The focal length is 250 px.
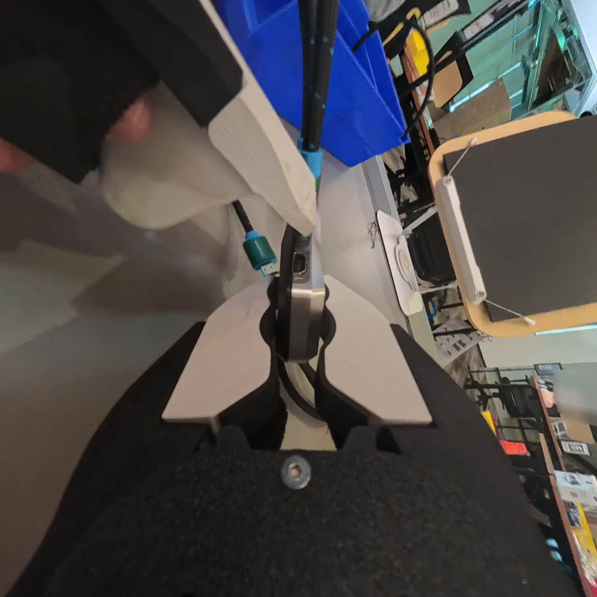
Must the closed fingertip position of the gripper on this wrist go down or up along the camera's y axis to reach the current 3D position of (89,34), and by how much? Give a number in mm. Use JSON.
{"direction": "up", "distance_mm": 45}

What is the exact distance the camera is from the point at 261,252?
16.6 centimetres

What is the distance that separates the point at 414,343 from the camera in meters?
0.085

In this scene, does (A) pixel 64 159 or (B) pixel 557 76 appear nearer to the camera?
(A) pixel 64 159

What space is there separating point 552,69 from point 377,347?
7.334 meters

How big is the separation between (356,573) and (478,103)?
6455mm

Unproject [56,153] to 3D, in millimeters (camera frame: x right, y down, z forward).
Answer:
(-66, -39, 68)

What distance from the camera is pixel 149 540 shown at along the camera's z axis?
1.60 inches

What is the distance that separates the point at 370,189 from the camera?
0.527 metres

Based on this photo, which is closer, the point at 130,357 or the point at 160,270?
the point at 130,357

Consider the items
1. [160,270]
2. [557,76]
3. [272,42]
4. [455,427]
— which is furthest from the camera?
[557,76]

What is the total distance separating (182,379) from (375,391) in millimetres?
55

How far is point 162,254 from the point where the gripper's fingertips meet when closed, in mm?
92

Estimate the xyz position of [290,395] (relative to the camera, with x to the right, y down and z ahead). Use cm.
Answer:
(-0.7, 8.2, 21.1)

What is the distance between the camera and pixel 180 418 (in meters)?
0.062

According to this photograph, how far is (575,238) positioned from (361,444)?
53.9 cm

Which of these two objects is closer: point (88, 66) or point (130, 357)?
point (88, 66)

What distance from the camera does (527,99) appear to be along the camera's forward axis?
480.9 cm

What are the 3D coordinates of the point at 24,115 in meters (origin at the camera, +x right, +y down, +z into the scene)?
(-0.066, -0.044, 0.061)

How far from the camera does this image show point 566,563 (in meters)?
2.005

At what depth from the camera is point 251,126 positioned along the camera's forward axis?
6.3cm

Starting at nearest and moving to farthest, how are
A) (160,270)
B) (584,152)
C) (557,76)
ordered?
(160,270) → (584,152) → (557,76)

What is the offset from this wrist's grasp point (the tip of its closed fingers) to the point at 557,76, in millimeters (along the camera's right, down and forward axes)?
(4450, -3804, 4156)

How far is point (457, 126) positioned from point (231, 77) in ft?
20.595

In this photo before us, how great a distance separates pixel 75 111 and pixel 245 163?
4.2 centimetres

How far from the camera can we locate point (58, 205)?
0.129 m

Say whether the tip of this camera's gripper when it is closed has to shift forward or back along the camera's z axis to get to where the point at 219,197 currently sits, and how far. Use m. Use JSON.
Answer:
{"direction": "back", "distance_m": 0.062}
